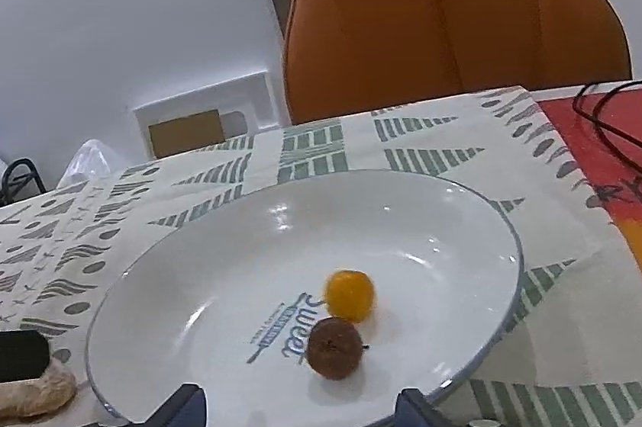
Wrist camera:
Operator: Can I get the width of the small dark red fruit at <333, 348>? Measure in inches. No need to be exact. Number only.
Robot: 1
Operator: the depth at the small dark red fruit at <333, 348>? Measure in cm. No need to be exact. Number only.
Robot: 24
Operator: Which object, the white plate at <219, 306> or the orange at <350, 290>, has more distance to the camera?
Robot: white plate
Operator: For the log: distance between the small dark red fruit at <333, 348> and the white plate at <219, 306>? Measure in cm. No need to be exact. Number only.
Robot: 10
